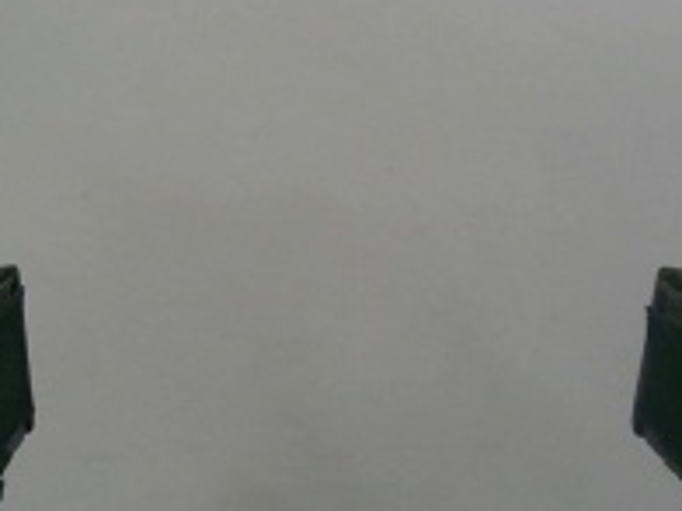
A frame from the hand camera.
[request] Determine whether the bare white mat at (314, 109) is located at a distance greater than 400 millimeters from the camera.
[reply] no
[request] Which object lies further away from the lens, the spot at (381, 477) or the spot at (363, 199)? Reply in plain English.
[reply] The spot at (363, 199) sits farther back.
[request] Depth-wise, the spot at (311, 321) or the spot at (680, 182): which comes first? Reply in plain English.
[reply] The nearer one is the spot at (311, 321).
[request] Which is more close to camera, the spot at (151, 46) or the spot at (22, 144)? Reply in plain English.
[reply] The spot at (22, 144) is nearer.
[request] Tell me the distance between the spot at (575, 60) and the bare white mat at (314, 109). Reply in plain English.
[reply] Straight line: 95 millimeters.
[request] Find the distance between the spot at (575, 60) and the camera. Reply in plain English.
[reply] The camera is 255 millimeters from the spot at (575, 60).
